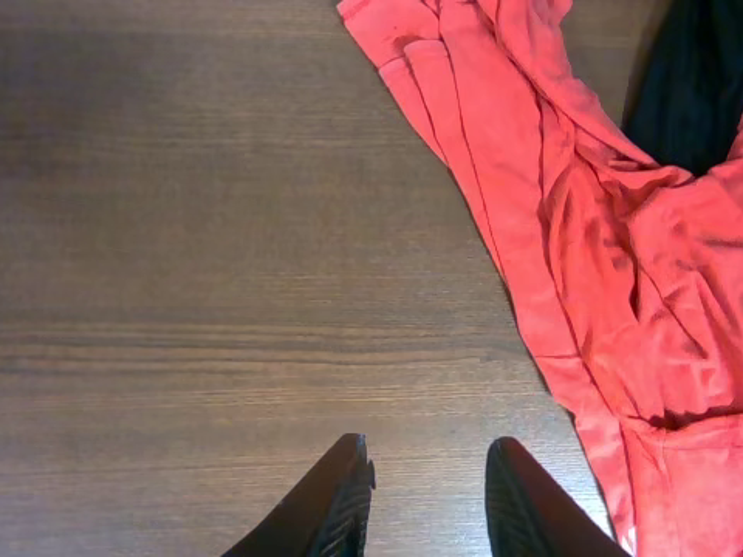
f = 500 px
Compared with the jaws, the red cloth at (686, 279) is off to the right.
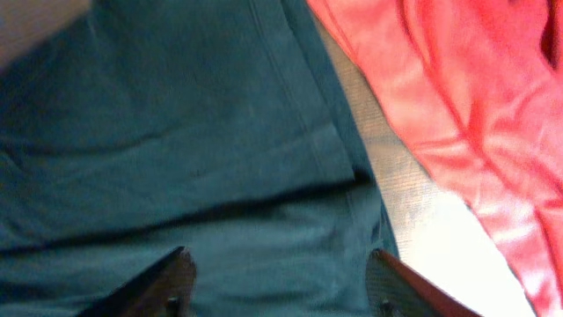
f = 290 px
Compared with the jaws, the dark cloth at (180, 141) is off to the left.
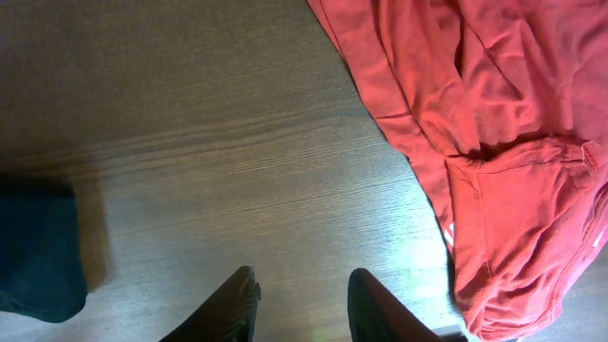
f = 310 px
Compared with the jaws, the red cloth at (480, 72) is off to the right.
